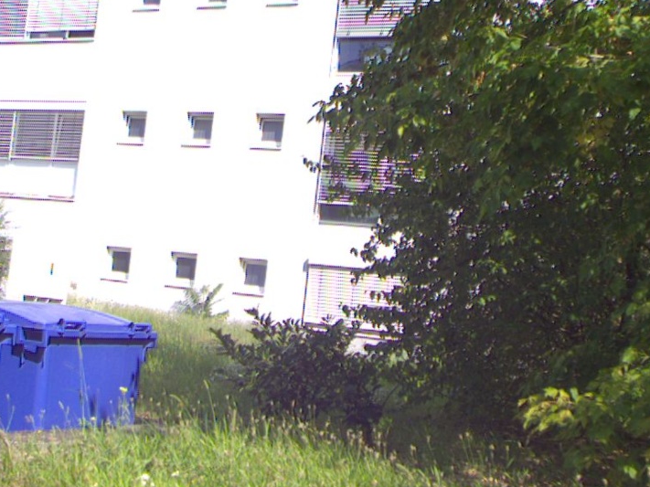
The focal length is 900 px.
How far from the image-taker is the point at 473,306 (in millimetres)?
6954

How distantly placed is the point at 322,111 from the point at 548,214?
1.60m

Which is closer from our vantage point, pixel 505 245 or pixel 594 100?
pixel 594 100

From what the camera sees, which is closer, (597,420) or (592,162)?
(597,420)

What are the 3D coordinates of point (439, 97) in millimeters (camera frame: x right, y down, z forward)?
(565, -710, 4771)

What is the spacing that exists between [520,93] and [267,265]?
15.3 m

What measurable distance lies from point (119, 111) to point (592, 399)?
18227mm

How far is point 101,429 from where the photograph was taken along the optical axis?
16.3 feet

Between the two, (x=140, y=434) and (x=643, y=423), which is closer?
(x=643, y=423)

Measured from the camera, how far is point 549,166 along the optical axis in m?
4.26

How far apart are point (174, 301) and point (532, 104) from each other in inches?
639

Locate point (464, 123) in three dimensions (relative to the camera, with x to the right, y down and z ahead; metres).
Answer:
(0.87, -0.73, 5.98)

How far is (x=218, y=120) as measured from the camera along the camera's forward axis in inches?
792

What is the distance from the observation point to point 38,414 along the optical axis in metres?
4.70

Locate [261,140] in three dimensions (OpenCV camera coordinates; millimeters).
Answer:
(-1449, -2163, 19970)

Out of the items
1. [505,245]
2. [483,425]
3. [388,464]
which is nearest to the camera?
[388,464]

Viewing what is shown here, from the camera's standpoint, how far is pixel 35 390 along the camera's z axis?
4.68 m

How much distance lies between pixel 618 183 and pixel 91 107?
16.8 meters

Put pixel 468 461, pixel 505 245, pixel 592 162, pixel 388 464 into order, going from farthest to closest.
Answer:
pixel 505 245 → pixel 468 461 → pixel 592 162 → pixel 388 464

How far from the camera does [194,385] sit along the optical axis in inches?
355

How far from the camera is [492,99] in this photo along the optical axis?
4.58m

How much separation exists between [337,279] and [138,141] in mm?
5867

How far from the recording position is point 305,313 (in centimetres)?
1893
